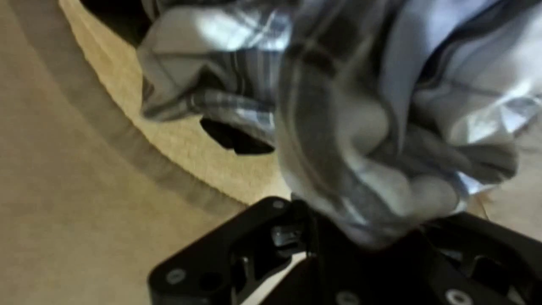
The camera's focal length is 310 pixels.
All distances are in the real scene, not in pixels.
### Based on this photo, what's the distance between pixel (x=504, y=241) and pixel (x=17, y=103)?
7.8 inches

### Based on this photo, what's the distance between pixel (x=68, y=206) and pixel (x=7, y=18)?
3.6 inches

### Based on this photo, what's the distance between pixel (x=32, y=162) and pixel (x=457, y=219)?
7.2 inches

### what is distance of pixel (x=504, y=241) to the camera
3.9 inches

